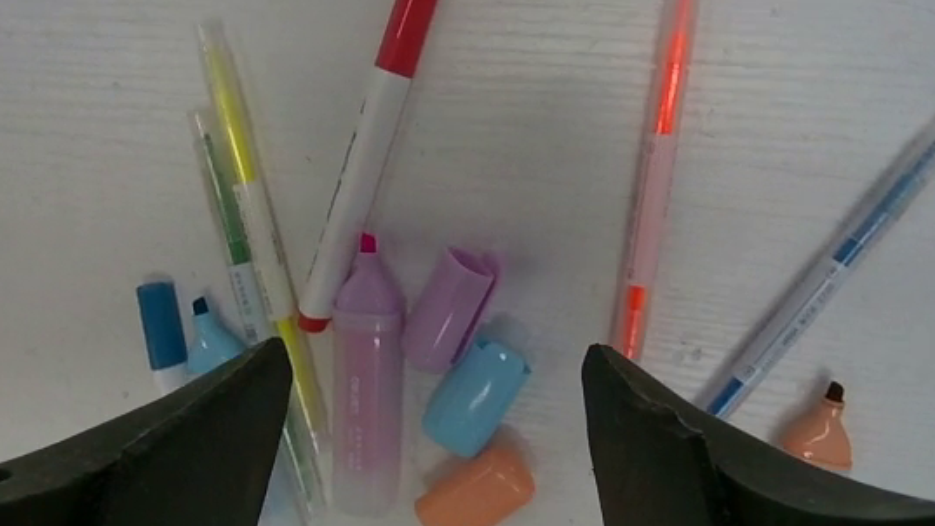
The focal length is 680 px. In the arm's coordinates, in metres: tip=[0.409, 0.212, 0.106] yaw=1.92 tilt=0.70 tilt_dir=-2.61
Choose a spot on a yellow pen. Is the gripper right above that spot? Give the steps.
Yellow pen: at (307, 415)
Spot straight below the gripper: (477, 294)
Error right in the image ≈ -0.064 m
Error up in the image ≈ -0.051 m
Image right, in the arm's axes = (cos(yaw), sin(yaw)) = (cos(1.92), sin(1.92)) = (-0.342, 0.940)
Image up, in the arm's axes = (-sin(yaw), cos(yaw)) = (-0.940, -0.342)
Move = error right × image right + error up × image up = -0.064 × (-0.342, 0.940) + (-0.051) × (-0.940, -0.342) = (0.070, -0.043) m
Target = tip + move = (0.409, 0.212) + (0.070, -0.043) = (0.479, 0.169) m
Length of the move = √(0.070² + (-0.043)²) = 0.082 m
Lined up (within 0.02 m)? 0.082 ≥ 0.02, so no
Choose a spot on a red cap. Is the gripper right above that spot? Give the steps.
Red cap: at (411, 18)
Spot straight below the gripper: (477, 294)
Error right in the image ≈ -0.022 m
Error up in the image ≈ 0.085 m
Image right, in the arm's axes = (cos(yaw), sin(yaw)) = (cos(1.92), sin(1.92)) = (-0.342, 0.940)
Image up, in the arm's axes = (-sin(yaw), cos(yaw)) = (-0.940, -0.342)
Move = error right × image right + error up × image up = -0.022 × (-0.342, 0.940) + 0.085 × (-0.940, -0.342) = (-0.072, -0.050) m
Target = tip + move = (0.409, 0.212) + (-0.072, -0.050) = (0.337, 0.162) m
Length of the move = √((-0.072)² + (-0.050)²) = 0.088 m
Lined up (within 0.02 m)? 0.088 ≥ 0.02, so no
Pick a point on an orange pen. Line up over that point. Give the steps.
Orange pen: at (674, 49)
Spot straight below the gripper: (477, 294)
Error right in the image ≈ 0.057 m
Error up in the image ≈ 0.076 m
Image right, in the arm's axes = (cos(yaw), sin(yaw)) = (cos(1.92), sin(1.92)) = (-0.342, 0.940)
Image up, in the arm's axes = (-sin(yaw), cos(yaw)) = (-0.940, -0.342)
Move = error right × image right + error up × image up = 0.057 × (-0.342, 0.940) + 0.076 × (-0.940, -0.342) = (-0.091, 0.028) m
Target = tip + move = (0.409, 0.212) + (-0.091, 0.028) = (0.318, 0.240) m
Length of the move = √((-0.091)² + 0.028²) = 0.095 m
Lined up before the move (within 0.02 m)? 0.095 ≥ 0.02, so no
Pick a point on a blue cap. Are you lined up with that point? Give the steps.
Blue cap: at (168, 352)
Spot straight below the gripper: (477, 294)
Error right in the image ≈ -0.115 m
Error up in the image ≈ -0.028 m
Image right, in the arm's axes = (cos(yaw), sin(yaw)) = (cos(1.92), sin(1.92)) = (-0.342, 0.940)
Image up, in the arm's axes = (-sin(yaw), cos(yaw)) = (-0.940, -0.342)
Move = error right × image right + error up × image up = -0.115 × (-0.342, 0.940) + (-0.028) × (-0.940, -0.342) = (0.066, -0.099) m
Target = tip + move = (0.409, 0.212) + (0.066, -0.099) = (0.475, 0.113) m
Length of the move = √(0.066² + (-0.099)²) = 0.119 m
Lined up (within 0.02 m)? 0.119 ≥ 0.02, so no
